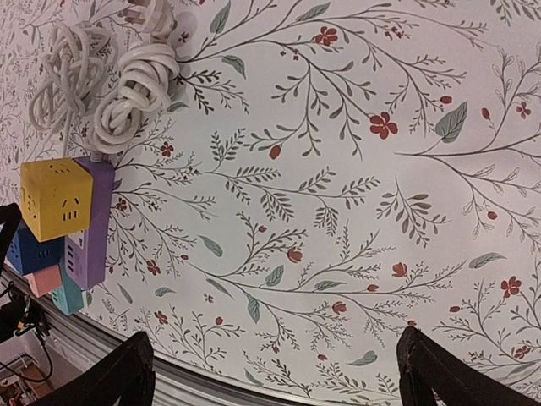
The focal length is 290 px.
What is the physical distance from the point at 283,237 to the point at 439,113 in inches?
5.76

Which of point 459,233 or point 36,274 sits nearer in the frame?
point 459,233

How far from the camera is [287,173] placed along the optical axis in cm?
21.1

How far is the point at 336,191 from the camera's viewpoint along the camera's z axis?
0.660 ft

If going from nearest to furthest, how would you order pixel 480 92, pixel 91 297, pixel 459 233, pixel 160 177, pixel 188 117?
pixel 480 92
pixel 459 233
pixel 188 117
pixel 160 177
pixel 91 297

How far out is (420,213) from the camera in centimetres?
18.3

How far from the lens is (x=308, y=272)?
0.220 m

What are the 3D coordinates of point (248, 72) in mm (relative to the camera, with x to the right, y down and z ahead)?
(-18, -99, 206)

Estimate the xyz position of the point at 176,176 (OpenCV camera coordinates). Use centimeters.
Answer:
(-8.4, -2.2, 24.5)

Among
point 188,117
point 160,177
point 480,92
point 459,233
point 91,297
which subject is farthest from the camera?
point 91,297

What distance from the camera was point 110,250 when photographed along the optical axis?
0.300 metres

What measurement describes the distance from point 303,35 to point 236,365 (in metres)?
0.309

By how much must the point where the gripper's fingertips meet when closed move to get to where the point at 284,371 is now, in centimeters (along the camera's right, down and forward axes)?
(1.1, 11.3, 15.5)

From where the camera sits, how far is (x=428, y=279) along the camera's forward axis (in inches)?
7.42

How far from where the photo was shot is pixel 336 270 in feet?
0.695

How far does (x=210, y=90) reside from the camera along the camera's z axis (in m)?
0.219

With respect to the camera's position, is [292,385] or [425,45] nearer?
[425,45]

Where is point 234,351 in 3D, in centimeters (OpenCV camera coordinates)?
(-3.8, 15.1, 26.3)

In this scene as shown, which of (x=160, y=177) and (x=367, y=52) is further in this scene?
(x=160, y=177)

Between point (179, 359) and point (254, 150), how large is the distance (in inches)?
10.25

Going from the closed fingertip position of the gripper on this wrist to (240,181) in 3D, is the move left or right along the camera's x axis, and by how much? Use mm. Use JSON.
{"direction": "left", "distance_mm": 26}

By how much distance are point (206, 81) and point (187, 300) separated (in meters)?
0.206

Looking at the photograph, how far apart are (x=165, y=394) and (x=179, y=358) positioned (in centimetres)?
10.3

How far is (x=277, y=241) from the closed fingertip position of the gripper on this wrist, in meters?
0.132

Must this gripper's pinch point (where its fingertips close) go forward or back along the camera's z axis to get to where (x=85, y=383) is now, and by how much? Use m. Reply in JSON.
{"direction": "back", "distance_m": 0.037}

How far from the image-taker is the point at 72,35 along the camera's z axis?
0.204 meters
